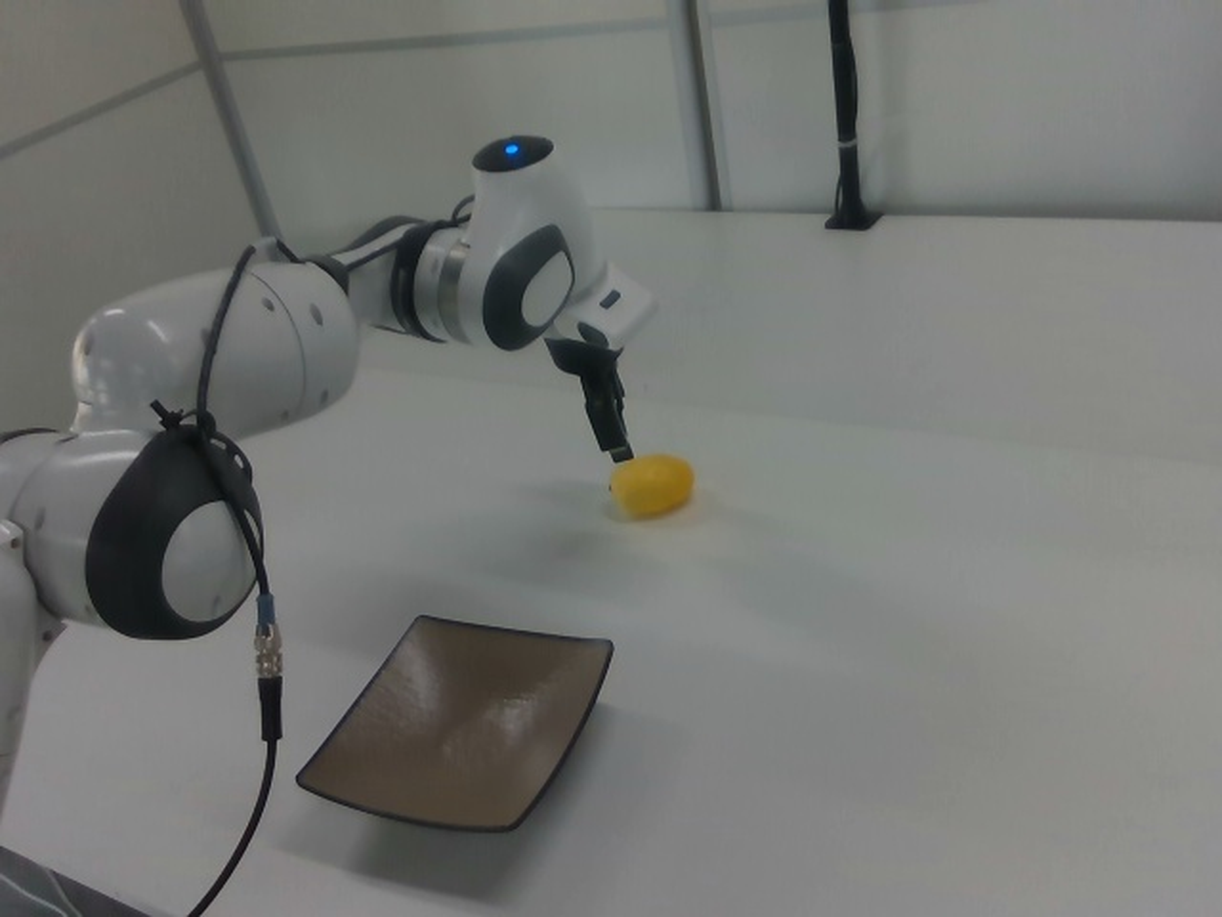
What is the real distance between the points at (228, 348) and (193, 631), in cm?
16.9
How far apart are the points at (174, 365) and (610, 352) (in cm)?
49.5
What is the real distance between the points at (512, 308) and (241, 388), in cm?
27.9
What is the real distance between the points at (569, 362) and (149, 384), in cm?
48.6
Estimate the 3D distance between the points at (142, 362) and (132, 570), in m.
0.13
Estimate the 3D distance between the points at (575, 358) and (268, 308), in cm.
40.6
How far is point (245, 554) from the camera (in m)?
0.65
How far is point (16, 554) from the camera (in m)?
0.63
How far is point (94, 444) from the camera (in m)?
0.66
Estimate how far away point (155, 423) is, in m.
0.66
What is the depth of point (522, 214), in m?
0.94
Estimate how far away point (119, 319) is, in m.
0.67
